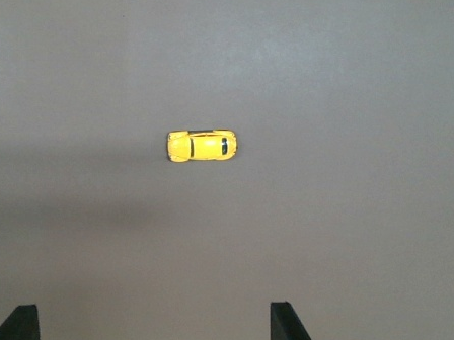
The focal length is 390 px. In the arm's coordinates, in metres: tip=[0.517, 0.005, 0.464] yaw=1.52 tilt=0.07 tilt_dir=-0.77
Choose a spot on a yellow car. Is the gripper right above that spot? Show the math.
Yellow car: pixel (205, 144)
Spot straight below the gripper: (184, 158)
Gap right in the image ≈ 0.031 m
Gap up in the image ≈ 0.022 m
Image right, in the arm's axes = (cos(yaw), sin(yaw)) = (cos(1.52), sin(1.52)) = (0.051, 0.999)
Image up, in the arm's axes = (-sin(yaw), cos(yaw)) = (-0.999, 0.051)
Move = gap right * image right + gap up * image up = 0.031 * (0.051, 0.999) + 0.022 * (-0.999, 0.051) = (-0.020, 0.032) m
New position = tip + move = (0.517, 0.005) + (-0.020, 0.032) = (0.497, 0.037) m
Length of the move = sqrt((-0.020)^2 + 0.032^2) = 0.038 m
Lined up (within 0.02 m)? 0.038 >= 0.02, so no
